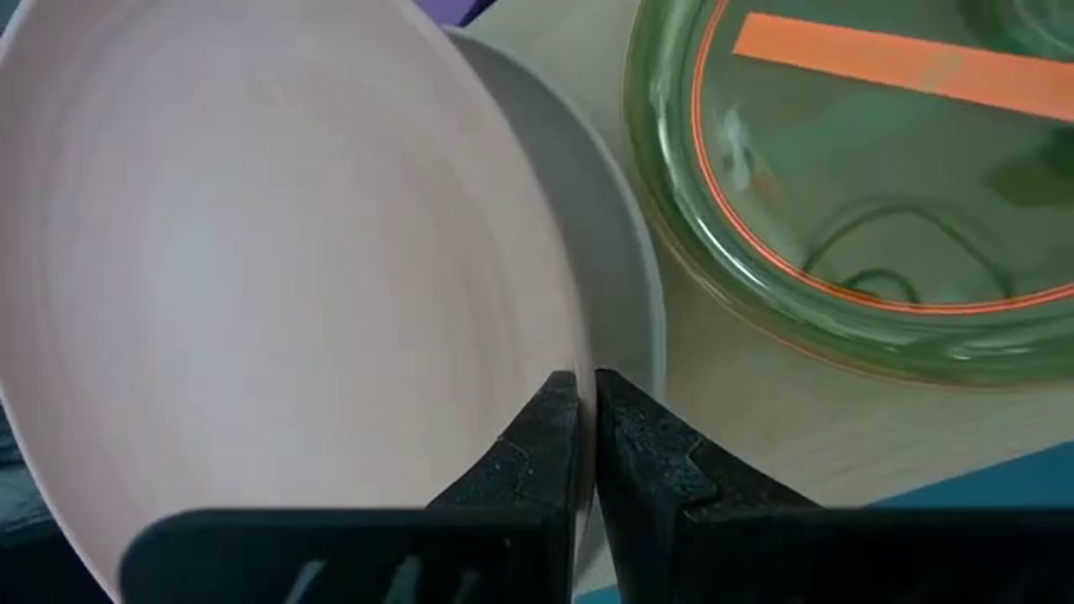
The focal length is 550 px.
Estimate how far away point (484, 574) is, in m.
0.035
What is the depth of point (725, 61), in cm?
15.4
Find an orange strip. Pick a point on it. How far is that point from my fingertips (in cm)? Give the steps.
Where the fingertips would meet: pixel (591, 402), depth ≈ 11.0 cm
Orange strip: pixel (1024, 84), depth ≈ 12.5 cm
Ahead = object depth - fingertip depth = 12.5 - 11.0 = 1.5 cm
Right of the fingertips ≈ 10.2 cm
Down from the fingertips ≈ -7.1 cm
Total distance = √(ahead² + right² + down²) = √(1.5² + 10.2² + (-7.1)²) = 12.5 cm
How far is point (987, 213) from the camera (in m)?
0.127
